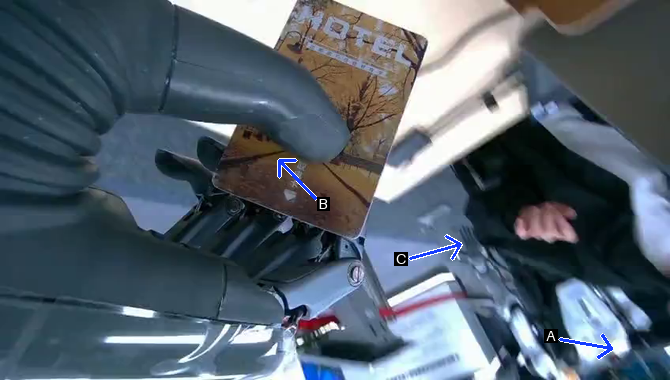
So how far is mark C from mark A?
0.84 m
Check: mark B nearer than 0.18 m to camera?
yes
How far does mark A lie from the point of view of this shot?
1.62 m
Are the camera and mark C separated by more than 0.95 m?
yes
